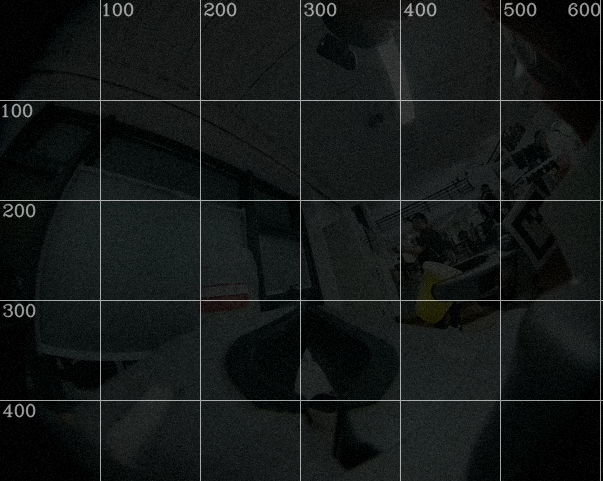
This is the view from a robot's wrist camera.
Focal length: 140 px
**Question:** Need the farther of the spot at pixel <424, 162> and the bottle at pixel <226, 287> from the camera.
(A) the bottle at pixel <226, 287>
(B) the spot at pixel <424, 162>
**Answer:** B

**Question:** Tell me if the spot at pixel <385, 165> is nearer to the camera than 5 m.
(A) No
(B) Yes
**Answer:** B

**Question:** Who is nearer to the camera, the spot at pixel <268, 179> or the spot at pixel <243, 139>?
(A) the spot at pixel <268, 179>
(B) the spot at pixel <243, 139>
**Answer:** B

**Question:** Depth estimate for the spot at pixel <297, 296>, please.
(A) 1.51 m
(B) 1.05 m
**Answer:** A

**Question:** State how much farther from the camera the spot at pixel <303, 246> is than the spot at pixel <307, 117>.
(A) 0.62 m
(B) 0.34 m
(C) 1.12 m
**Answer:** A

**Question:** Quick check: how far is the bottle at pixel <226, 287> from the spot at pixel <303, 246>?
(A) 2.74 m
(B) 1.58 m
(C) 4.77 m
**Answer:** B

